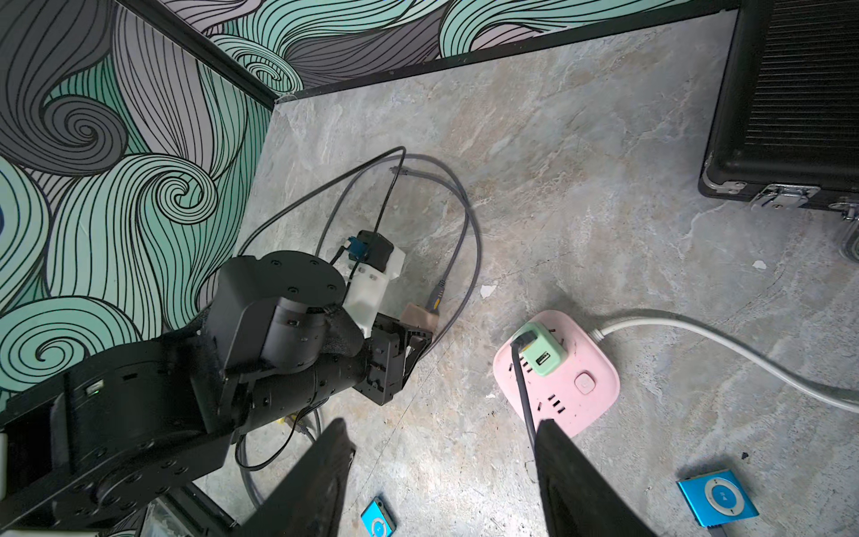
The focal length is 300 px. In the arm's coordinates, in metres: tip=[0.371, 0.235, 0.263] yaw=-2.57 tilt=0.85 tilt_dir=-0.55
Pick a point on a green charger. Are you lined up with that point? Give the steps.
Green charger: at (544, 355)
Going straight down, the gripper lands at: (540, 385)
Offset right in the picture ≈ 0.011 m
Offset up in the picture ≈ 0.026 m
Picture right, in the arm's axes = (cos(yaw), sin(yaw)) = (cos(-2.57), sin(-2.57)) = (-0.841, -0.541)
Picture up, in the arm's axes = (-sin(yaw), cos(yaw)) = (0.541, -0.841)
Move = offset right × picture right + offset up × picture up = 0.011 × (-0.841, -0.541) + 0.026 × (0.541, -0.841) = (0.005, -0.028) m
Target = tip + move = (0.371, 0.235) + (0.005, -0.028) = (0.376, 0.207) m
Distance to move = √(0.005² + (-0.028)²) = 0.028 m
Lined up (within 0.02 m)? 0.028 ≥ 0.02, so no
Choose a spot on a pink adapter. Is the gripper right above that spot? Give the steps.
Pink adapter: at (571, 396)
Going straight down, the gripper lands at: (540, 385)
Offset right in the picture ≈ 0.026 m
Offset up in the picture ≈ -0.007 m
Picture right, in the arm's axes = (cos(yaw), sin(yaw)) = (cos(-2.57), sin(-2.57)) = (-0.841, -0.541)
Picture up, in the arm's axes = (-sin(yaw), cos(yaw)) = (0.541, -0.841)
Move = offset right × picture right + offset up × picture up = 0.026 × (-0.841, -0.541) + (-0.007) × (0.541, -0.841) = (-0.026, -0.008) m
Target = tip + move = (0.371, 0.235) + (-0.026, -0.008) = (0.345, 0.227) m
Distance to move = √((-0.026)² + (-0.008)²) = 0.027 m
Lined up (within 0.02 m)? 0.027 ≥ 0.02, so no
